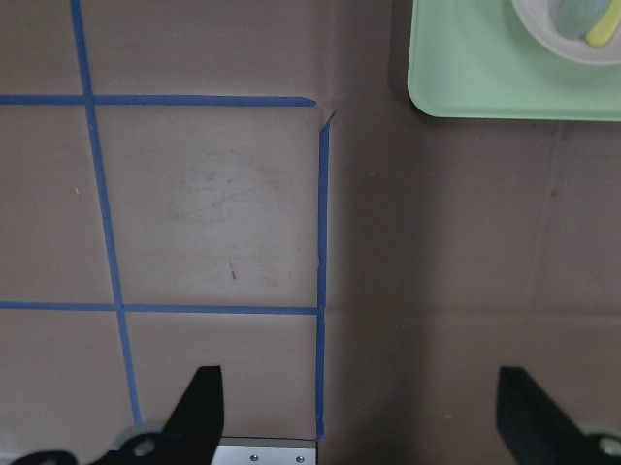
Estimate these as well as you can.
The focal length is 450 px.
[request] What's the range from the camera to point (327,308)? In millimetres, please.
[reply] 533 millimetres.
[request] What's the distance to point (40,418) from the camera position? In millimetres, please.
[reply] Approximately 591 millimetres.
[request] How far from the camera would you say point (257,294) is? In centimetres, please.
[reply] About 52.9 centimetres.
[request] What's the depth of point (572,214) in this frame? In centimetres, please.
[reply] Somewhere near 49.2 centimetres.
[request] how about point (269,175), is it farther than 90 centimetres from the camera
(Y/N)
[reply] N
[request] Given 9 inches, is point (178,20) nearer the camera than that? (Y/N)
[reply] N
